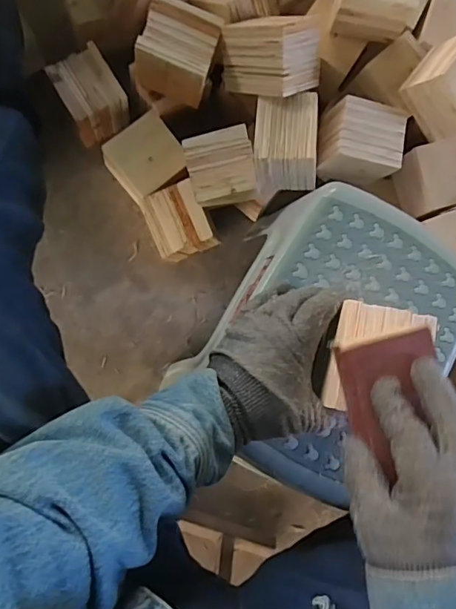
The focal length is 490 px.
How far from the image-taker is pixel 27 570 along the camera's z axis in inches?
9.84

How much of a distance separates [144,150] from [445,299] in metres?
0.47

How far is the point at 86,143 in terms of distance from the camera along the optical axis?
77.7 cm

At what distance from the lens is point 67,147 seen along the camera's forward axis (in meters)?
0.77

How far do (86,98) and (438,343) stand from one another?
0.58 meters

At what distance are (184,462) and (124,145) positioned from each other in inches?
20.95

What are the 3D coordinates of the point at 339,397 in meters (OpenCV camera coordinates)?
(0.092, 0.077, 0.402)

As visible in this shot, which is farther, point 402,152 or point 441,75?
point 402,152

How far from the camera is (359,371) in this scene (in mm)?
372

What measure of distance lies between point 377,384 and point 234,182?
14.58 inches

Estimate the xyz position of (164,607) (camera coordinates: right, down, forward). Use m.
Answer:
(-0.040, 0.188, 0.302)

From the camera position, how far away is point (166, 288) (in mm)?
791

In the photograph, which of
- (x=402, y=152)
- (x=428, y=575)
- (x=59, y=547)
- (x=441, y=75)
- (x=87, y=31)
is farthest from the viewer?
(x=87, y=31)

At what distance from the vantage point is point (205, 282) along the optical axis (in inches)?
31.43

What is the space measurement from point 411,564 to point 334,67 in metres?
0.63

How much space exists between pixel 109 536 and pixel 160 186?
1.730 ft

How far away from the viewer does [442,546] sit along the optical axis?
300mm

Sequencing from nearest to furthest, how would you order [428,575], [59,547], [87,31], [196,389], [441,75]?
[59,547] < [428,575] < [196,389] < [441,75] < [87,31]

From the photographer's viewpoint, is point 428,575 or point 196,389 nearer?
point 428,575

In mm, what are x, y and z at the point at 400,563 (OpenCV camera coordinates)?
(111, 166, 310)

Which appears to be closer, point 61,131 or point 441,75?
point 441,75

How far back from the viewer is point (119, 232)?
797 mm

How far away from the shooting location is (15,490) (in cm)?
26.8
